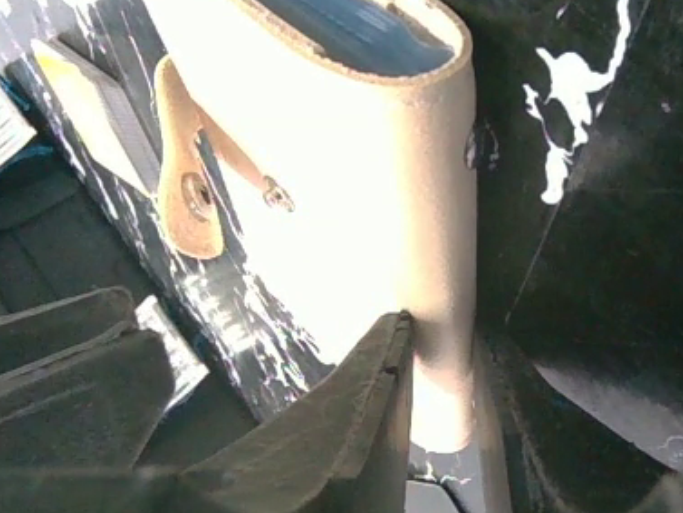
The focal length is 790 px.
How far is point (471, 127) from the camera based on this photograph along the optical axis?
107 mm

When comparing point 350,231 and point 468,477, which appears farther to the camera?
point 468,477

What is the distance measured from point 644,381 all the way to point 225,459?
6.2 centimetres

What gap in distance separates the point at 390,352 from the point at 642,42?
0.204 feet

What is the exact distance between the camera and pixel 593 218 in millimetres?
100

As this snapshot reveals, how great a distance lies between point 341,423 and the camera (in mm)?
93

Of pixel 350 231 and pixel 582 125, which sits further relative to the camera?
pixel 350 231

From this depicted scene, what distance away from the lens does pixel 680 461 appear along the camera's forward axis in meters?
0.11

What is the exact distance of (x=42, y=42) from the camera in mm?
352

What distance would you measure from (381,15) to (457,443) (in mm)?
98

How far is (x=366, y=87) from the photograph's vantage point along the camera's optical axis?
9.9 cm

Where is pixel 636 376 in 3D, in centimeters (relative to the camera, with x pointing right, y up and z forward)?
(4.4, -1.8, 11.2)

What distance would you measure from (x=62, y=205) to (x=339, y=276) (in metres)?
0.54

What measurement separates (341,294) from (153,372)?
0.04 metres

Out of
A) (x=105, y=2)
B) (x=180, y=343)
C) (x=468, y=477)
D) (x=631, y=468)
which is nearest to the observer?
(x=631, y=468)

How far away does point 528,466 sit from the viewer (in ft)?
0.26

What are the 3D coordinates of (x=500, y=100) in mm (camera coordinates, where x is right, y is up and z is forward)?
(22, 21, 104)

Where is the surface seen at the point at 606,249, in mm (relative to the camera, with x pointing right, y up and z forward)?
(36, 1, 102)

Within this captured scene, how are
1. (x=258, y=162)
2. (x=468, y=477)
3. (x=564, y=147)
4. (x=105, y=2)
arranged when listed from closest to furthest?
(x=564, y=147) < (x=258, y=162) < (x=468, y=477) < (x=105, y=2)

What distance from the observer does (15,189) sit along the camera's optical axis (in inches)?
25.67

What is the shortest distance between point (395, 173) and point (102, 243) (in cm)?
55.4

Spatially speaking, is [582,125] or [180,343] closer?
[582,125]

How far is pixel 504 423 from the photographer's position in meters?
0.09
